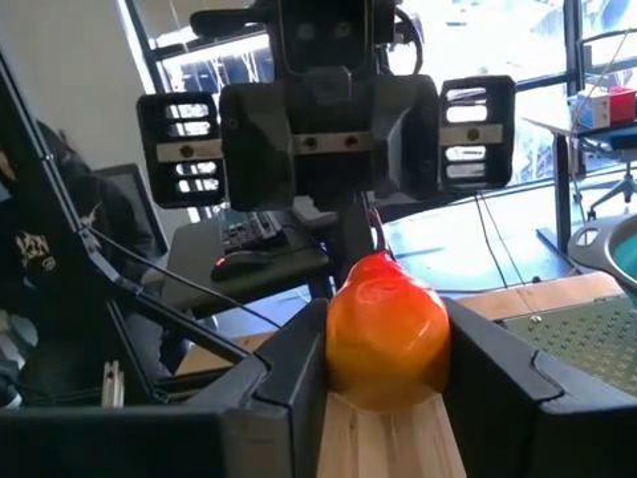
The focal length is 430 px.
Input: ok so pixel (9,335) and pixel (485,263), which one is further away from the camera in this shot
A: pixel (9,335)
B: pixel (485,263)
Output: B
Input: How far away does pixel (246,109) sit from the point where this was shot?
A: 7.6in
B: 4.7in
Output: A
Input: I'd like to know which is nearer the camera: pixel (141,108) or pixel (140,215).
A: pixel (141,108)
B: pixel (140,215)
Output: A
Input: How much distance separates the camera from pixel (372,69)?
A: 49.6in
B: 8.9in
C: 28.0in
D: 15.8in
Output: B
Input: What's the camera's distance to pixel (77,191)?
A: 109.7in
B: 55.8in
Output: B
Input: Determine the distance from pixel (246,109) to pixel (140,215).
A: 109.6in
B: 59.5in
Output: B
